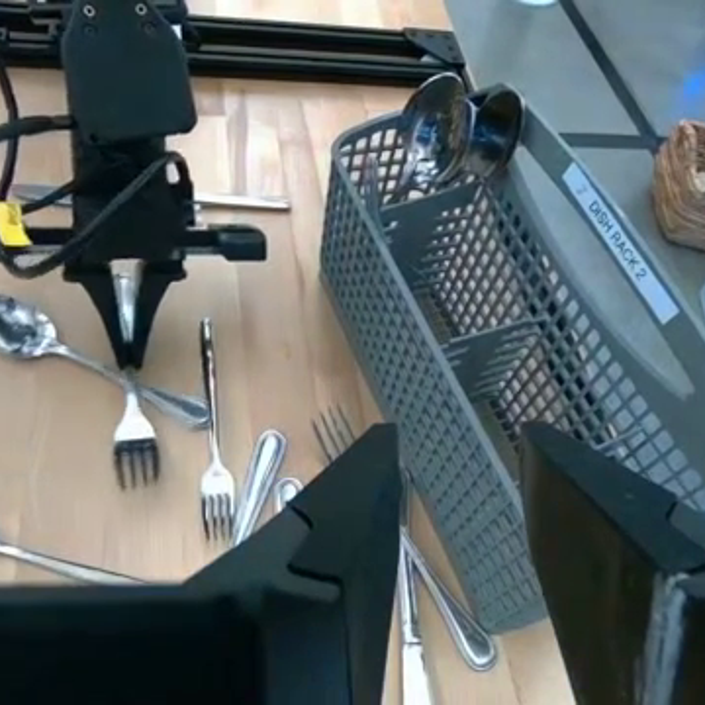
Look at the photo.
**To spot the spoon at column 12, row 324 near the end of an edge-to-edge sweep of the photo, should the sweep begin at the left or right edge?**
right

**Reading the picture upward from its lower edge, which comes last, the spoon at column 12, row 324 or the utensil handle at column 273, row 443?**
the spoon

**Would a hand coming straight in from the right edge of the frame pass the utensil handle at column 273, row 443's horizontal position before reaching the spoon at column 12, row 324's?**
yes

